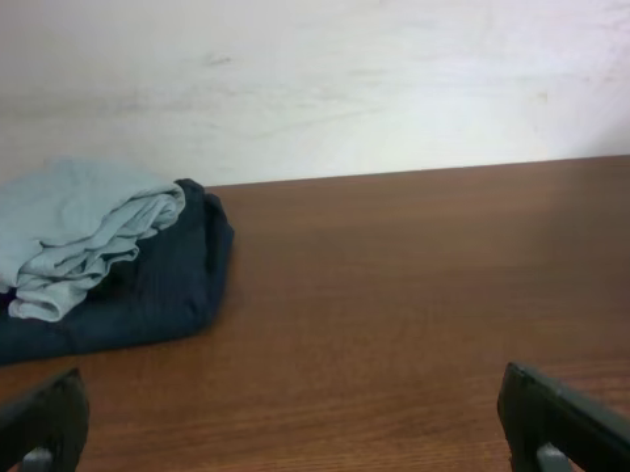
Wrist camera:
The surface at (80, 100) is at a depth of 53.1cm.
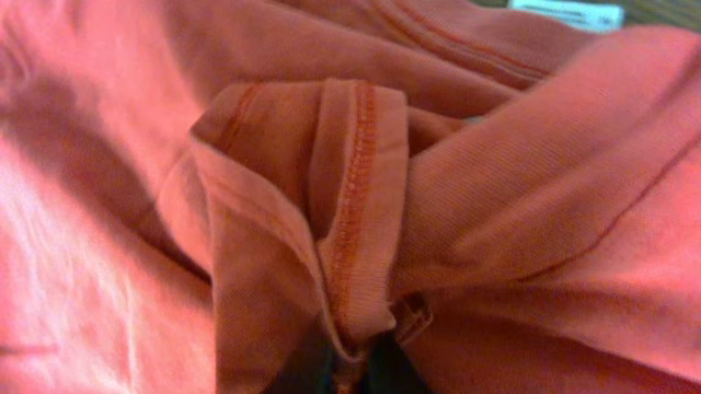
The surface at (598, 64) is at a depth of 8.8cm.
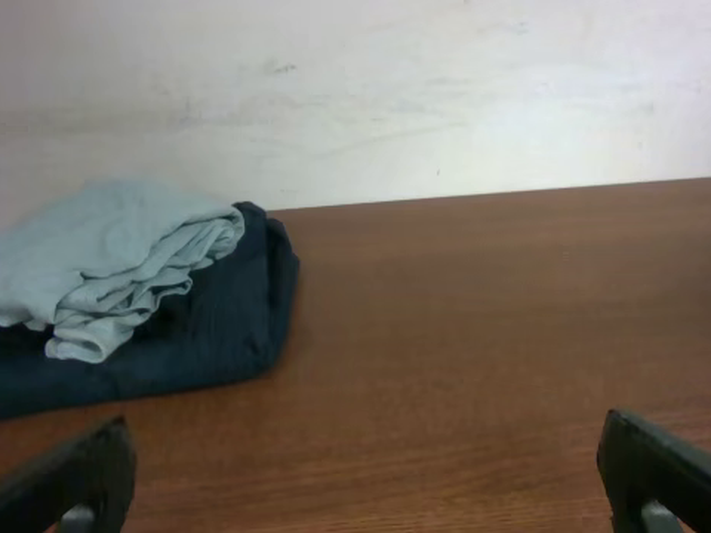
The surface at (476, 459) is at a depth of 28.2cm.
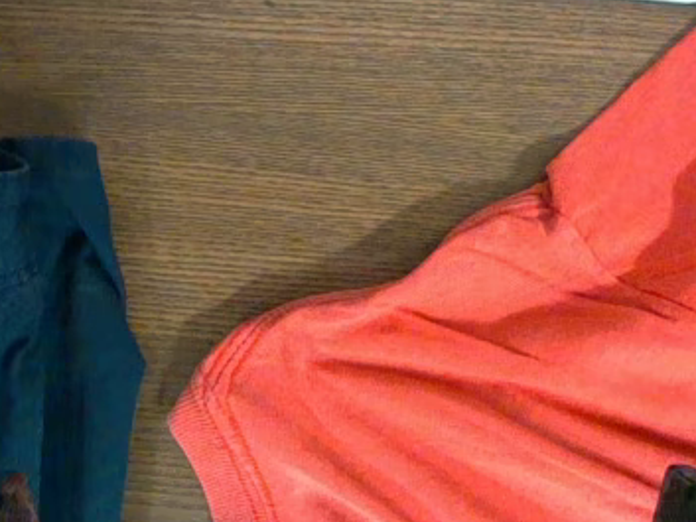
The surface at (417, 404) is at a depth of 23.2cm.
